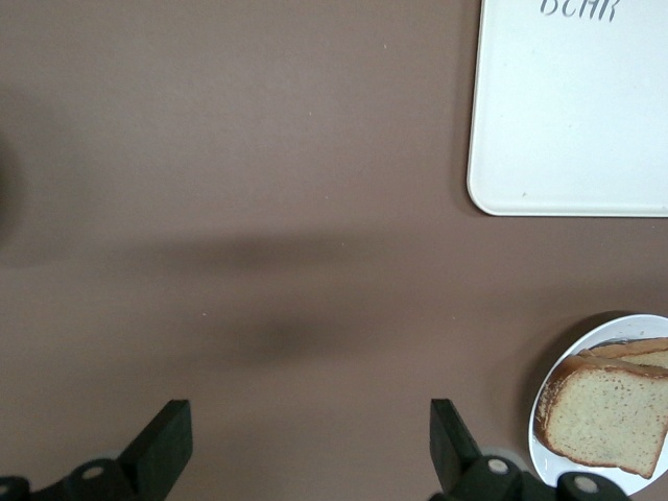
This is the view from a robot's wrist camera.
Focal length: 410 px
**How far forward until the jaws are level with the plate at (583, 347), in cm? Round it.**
24 centimeters more.

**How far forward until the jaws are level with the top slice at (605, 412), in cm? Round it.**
22 centimeters more.

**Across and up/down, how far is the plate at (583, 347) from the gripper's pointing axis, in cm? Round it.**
Move 26 centimeters to the right and 5 centimeters down.

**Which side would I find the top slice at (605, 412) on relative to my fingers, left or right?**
I'd say right.

